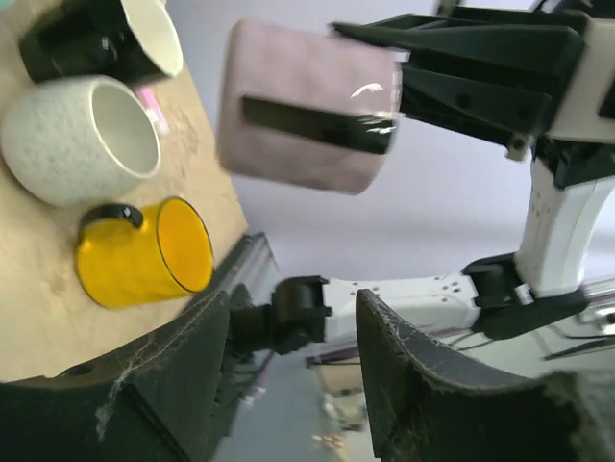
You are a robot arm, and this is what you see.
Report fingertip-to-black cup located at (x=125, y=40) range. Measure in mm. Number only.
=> 260
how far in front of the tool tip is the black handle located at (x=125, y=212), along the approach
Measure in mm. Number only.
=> 119
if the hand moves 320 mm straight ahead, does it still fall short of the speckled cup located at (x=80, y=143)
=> no
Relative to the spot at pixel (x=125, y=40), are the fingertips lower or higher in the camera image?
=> lower
